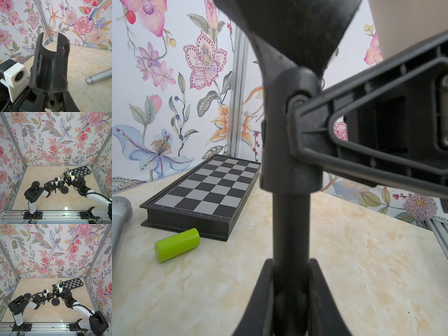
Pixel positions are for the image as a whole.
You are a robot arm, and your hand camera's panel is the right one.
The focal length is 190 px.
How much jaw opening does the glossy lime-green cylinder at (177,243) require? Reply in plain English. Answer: Roughly 1.2 inches.
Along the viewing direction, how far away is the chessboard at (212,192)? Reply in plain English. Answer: Roughly 16.4 inches from the viewpoint.
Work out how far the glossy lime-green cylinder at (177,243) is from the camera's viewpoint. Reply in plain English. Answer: Around 11.4 inches.
